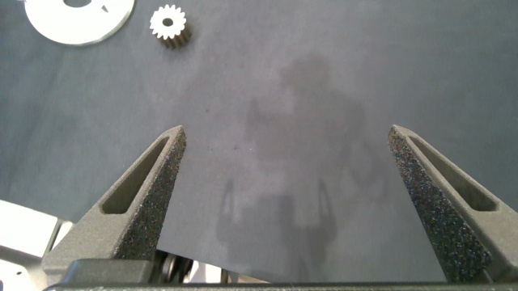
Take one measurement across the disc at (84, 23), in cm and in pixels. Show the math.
Real span ≈ 11.3 cm
Endpoints: (31, 23), (124, 23)
Span in pixels = 124 - 31 = 93 px
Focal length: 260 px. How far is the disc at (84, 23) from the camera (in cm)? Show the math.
Depth = focal length × real span / span in pixels = 260 × 11.3 / 93 = 31.6 cm
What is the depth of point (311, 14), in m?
0.333
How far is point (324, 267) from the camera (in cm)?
28.6
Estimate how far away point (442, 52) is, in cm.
32.2
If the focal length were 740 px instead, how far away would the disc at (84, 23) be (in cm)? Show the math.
Depth = focal length × real span / span in pixels = 740 × 11.3 / 93 = 89.9 cm
